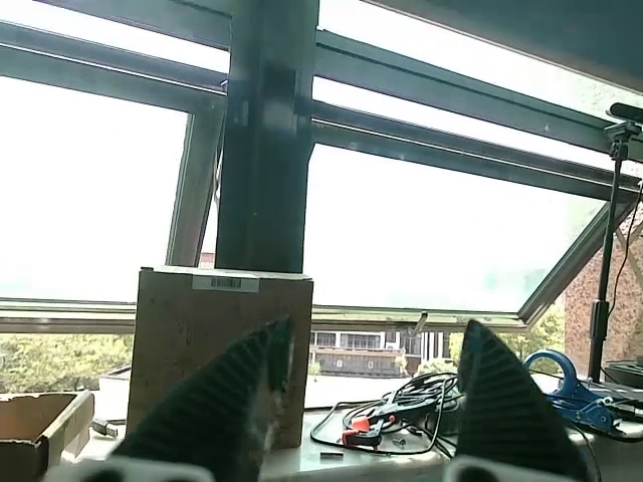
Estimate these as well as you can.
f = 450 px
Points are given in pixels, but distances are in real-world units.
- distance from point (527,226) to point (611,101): 30.4 centimetres.
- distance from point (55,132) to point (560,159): 89.3 centimetres.
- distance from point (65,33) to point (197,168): 24.1 centimetres.
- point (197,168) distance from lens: 71.9 centimetres.
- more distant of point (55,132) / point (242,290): Point (55,132).
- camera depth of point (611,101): 81.8 centimetres.
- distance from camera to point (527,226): 102.0 centimetres.
